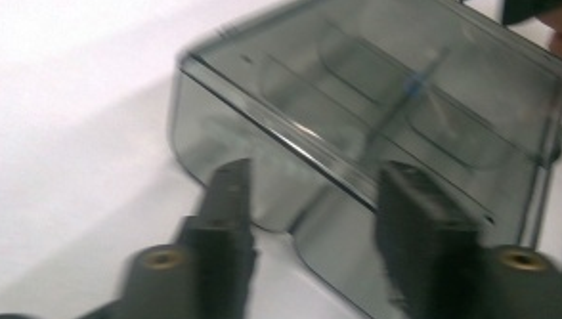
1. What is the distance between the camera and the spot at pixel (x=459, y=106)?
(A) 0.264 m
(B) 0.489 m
(A) 0.264 m
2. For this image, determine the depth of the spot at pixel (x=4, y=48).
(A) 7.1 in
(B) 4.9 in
(A) 7.1 in
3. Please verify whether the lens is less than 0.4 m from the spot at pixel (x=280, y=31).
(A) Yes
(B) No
(A) Yes
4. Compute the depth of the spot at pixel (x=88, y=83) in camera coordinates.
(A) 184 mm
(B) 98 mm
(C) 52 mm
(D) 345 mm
(A) 184 mm
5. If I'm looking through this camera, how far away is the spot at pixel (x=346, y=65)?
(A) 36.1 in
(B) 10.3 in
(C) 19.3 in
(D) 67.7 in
(B) 10.3 in
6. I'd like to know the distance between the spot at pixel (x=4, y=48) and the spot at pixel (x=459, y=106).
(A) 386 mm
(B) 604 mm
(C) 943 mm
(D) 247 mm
(D) 247 mm
